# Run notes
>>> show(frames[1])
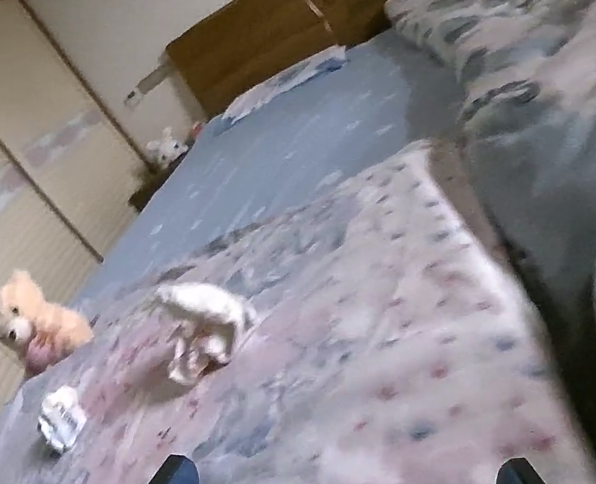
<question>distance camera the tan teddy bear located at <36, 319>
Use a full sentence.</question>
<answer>The distance from the camera to the tan teddy bear located at <36, 319> comes out to 62.1 centimetres.</answer>
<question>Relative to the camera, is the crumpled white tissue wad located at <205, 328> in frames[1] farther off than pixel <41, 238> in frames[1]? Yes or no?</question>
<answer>no</answer>
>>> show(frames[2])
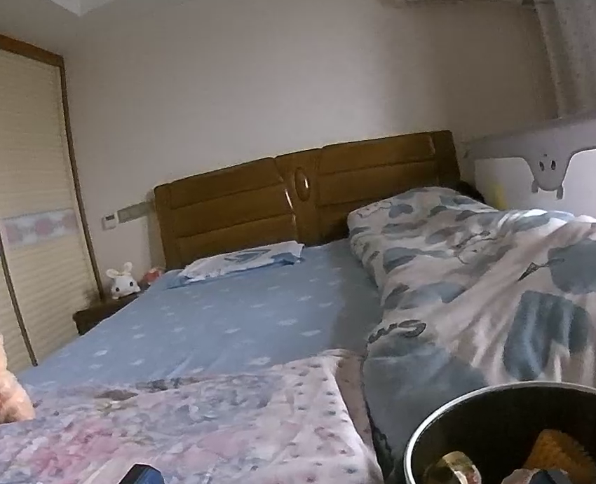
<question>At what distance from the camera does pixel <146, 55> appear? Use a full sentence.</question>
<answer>The distance between the lens and pixel <146, 55> is 253.5 centimetres.</answer>
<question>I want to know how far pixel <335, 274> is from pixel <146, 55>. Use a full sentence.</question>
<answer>distance from pixel <335, 274> to pixel <146, 55> is roughly 203.5 centimetres</answer>
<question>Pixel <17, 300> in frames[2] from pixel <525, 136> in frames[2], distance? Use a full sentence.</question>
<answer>The real-world distance between pixel <17, 300> in frames[2] and pixel <525, 136> in frames[2] is approximately 245.2 centimetres.</answer>
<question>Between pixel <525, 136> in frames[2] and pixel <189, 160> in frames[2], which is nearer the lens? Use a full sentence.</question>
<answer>Of pixel <189, 160> in frames[2] and pixel <525, 136> in frames[2], the camera is closer to pixel <525, 136> in frames[2].</answer>
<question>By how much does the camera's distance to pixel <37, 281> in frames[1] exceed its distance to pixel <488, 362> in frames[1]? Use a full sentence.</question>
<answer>The camera's distance to pixel <37, 281> in frames[1] is greater than its distance to pixel <488, 362> in frames[1] by 152.1 centimetres.</answer>
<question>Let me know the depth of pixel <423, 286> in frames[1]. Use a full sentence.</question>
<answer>Pixel <423, 286> in frames[1] lies at roughly 23.8 centimetres from the camera.</answer>
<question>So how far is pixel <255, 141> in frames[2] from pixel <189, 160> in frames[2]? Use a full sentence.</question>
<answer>The vector from pixel <255, 141> in frames[2] to pixel <189, 160> in frames[2] has a length of 41.4 centimetres.</answer>
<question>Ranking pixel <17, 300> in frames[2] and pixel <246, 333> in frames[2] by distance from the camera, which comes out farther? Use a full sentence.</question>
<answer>In terms of distance to the camera, between pixel <17, 300> in frames[2] and pixel <246, 333> in frames[2] the larger belongs to pixel <17, 300> in frames[2].</answer>
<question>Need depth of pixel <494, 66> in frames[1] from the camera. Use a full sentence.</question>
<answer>The camera depth at pixel <494, 66> in frames[1] is 42.4 centimetres.</answer>
